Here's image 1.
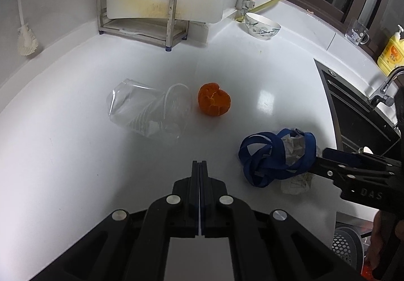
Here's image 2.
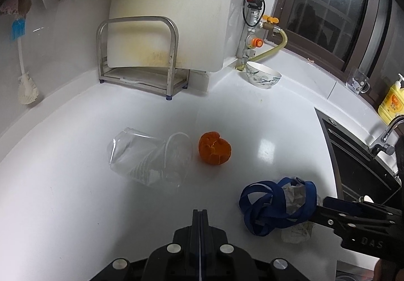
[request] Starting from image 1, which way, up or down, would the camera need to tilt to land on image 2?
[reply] up
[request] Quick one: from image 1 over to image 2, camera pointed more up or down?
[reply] up
